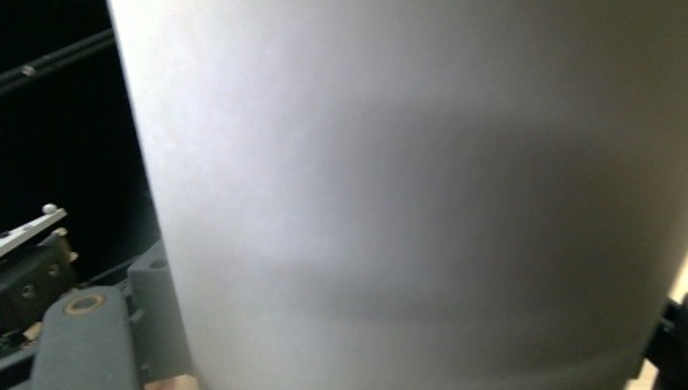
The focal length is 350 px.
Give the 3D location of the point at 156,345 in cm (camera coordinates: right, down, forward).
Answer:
(-3.9, 3.2, 7.4)

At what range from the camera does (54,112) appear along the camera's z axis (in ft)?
3.220

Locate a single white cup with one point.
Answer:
[406,195]

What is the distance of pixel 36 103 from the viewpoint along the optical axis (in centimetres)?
96.0

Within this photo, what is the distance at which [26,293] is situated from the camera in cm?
21.0

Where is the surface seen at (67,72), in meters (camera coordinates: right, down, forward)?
(-0.781, -0.346, 0.989)

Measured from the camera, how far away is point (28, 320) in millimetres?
208

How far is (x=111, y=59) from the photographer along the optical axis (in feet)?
3.445

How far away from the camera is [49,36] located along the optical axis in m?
0.989

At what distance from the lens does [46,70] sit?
96.5 cm

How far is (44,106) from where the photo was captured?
38.21 inches
